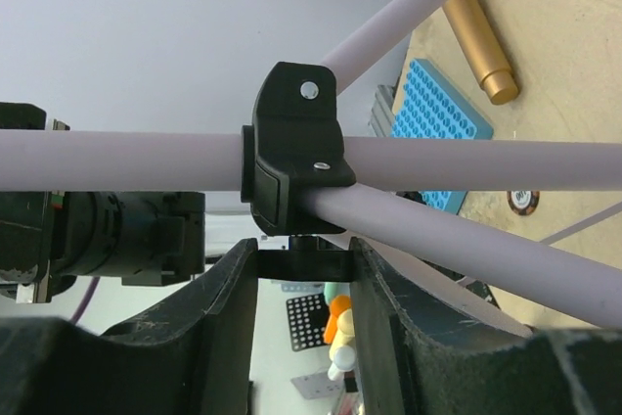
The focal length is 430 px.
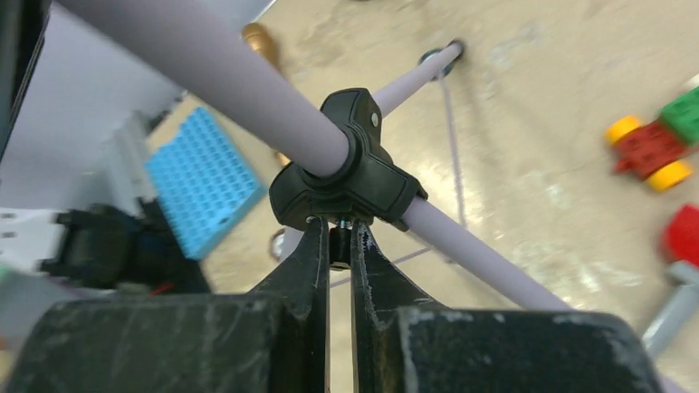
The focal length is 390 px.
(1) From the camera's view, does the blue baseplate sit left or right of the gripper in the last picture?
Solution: Left.
